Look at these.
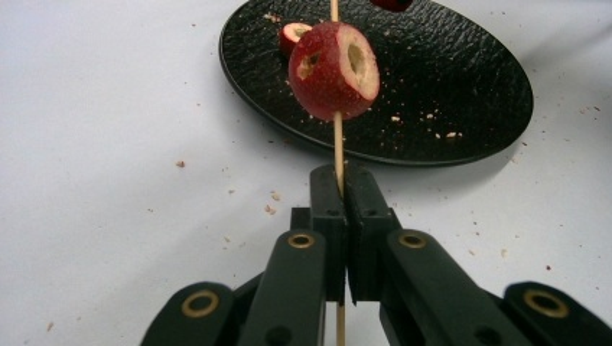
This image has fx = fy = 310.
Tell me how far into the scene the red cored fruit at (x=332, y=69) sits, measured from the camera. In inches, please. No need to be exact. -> approximately 3 in
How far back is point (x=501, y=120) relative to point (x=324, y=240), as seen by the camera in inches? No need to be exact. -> approximately 5 in
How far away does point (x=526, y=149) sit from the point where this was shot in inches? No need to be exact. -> approximately 8 in
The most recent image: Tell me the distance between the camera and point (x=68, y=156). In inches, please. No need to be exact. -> approximately 6 in
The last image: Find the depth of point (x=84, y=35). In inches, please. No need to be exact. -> approximately 9 in
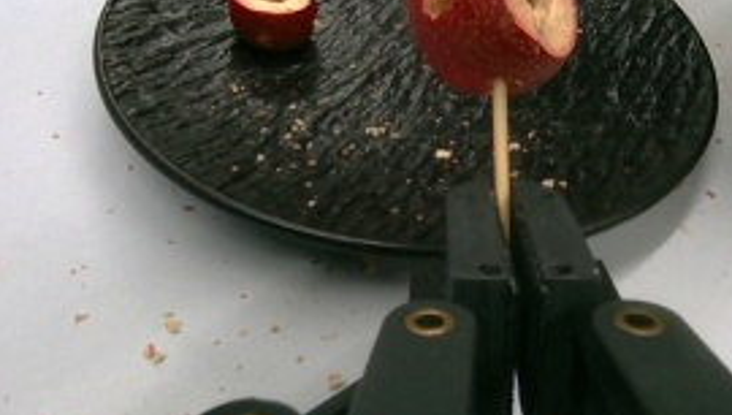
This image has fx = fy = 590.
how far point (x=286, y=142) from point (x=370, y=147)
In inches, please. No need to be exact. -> approximately 1 in
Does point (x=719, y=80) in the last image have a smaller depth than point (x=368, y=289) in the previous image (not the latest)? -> no
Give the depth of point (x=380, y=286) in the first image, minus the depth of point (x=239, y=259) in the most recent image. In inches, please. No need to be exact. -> -4 in
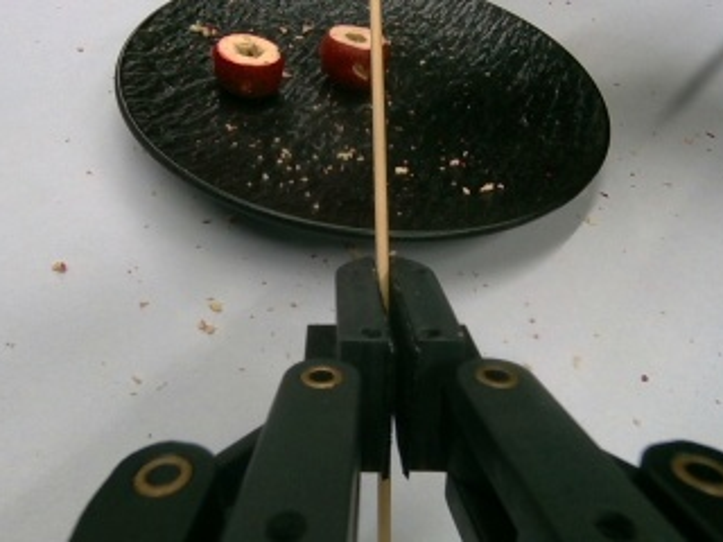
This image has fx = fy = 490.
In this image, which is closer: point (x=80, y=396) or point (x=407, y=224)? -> point (x=80, y=396)
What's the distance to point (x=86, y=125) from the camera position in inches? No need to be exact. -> approximately 8 in
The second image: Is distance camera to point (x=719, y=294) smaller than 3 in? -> no
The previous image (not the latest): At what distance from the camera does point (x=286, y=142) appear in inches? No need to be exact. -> approximately 7 in
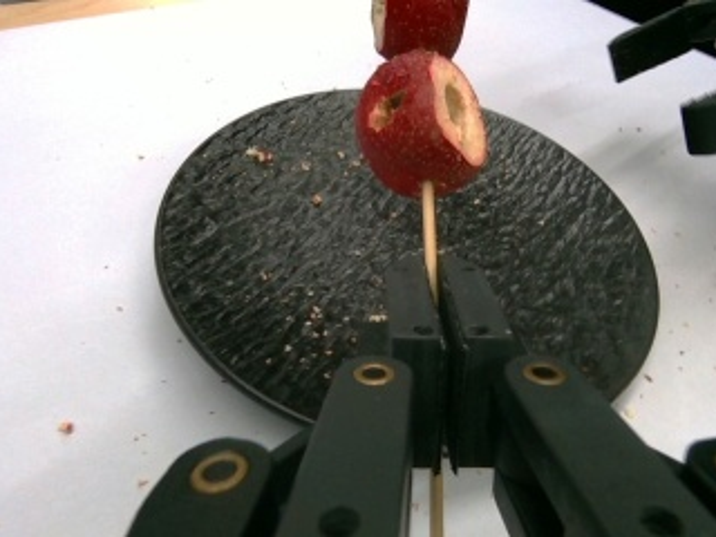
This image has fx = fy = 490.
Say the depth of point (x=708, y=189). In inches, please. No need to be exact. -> approximately 11 in
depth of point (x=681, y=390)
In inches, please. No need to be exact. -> approximately 7 in
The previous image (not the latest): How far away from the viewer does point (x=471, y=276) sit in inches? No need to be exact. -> approximately 7 in
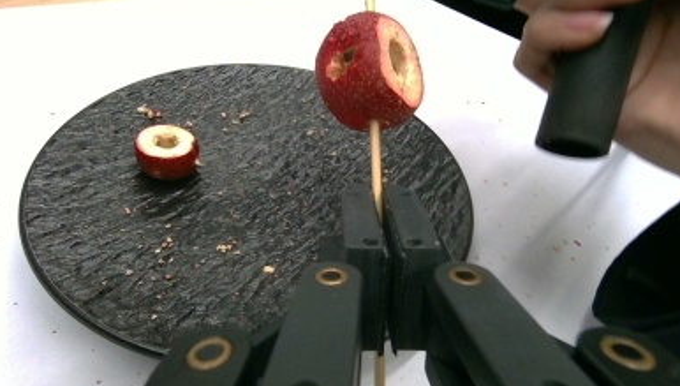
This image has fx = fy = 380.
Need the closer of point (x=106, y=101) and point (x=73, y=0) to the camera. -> point (x=106, y=101)
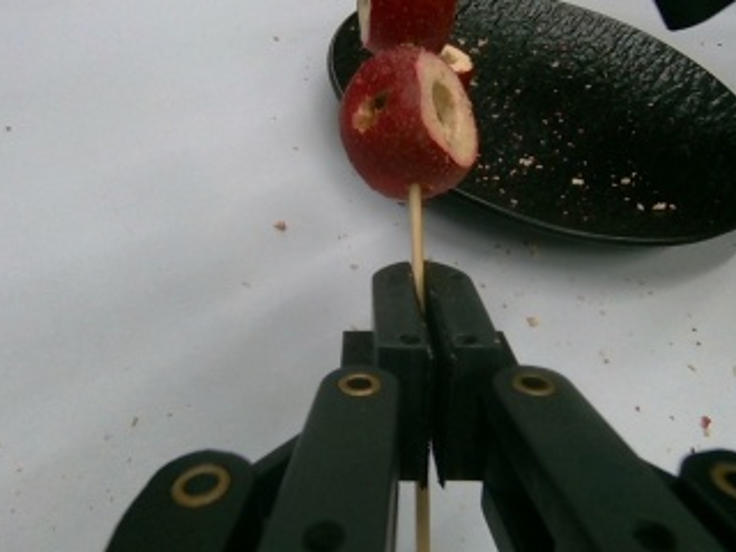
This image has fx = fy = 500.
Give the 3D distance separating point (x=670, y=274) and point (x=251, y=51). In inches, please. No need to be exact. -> approximately 9 in
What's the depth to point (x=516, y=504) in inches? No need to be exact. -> approximately 3 in
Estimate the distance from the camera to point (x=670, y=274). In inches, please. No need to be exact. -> approximately 8 in
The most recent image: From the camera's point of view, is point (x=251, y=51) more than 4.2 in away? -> yes
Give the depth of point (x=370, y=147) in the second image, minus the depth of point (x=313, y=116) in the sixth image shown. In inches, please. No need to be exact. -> -2 in
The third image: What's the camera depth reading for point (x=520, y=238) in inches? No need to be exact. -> approximately 8 in
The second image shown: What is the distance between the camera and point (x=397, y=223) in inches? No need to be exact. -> approximately 6 in
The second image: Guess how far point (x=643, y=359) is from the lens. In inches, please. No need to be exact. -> approximately 2 in
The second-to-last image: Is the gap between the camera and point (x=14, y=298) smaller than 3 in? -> no
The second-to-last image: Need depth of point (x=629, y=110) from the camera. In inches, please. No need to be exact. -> approximately 5 in
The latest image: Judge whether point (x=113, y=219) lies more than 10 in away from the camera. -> no
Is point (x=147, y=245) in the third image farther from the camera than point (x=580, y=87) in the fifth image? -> yes
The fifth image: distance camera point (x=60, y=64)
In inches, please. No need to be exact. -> approximately 11 in
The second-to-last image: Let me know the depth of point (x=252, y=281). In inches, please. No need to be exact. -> approximately 6 in
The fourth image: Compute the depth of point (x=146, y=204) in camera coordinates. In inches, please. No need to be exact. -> approximately 9 in
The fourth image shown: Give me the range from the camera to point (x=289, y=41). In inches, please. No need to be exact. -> approximately 14 in
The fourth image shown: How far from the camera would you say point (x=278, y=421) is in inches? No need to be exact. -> approximately 7 in
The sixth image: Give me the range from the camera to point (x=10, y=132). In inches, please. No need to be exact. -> approximately 8 in
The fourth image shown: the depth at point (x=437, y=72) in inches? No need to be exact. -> approximately 3 in
